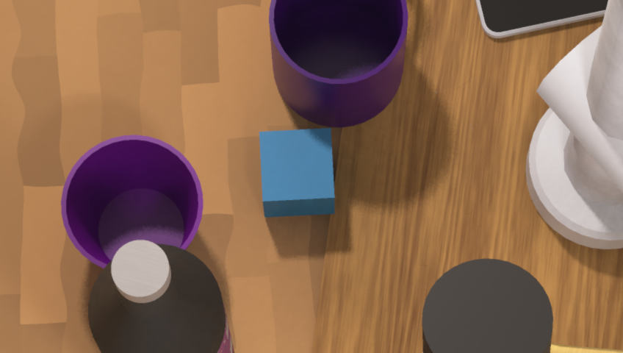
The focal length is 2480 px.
Please compare the bottle at (158, 303) and the cup at (131, 197) and say which is nearer to the camera.
The bottle is nearer the lens.
So how far away from us is pixel (502, 66) in this picture?
About 1.62 metres from the camera.
What's the range from the camera to the block at (297, 172)?
Somewhere near 1.55 metres.
how much behind pixel (587, 91) is pixel (112, 105)
Roughly 0.21 metres.
What's the camera depth reading for pixel (531, 130)?
Roughly 1.61 metres.
Which has more distance from the camera: pixel (610, 38) or pixel (590, 329)?
I think pixel (590, 329).
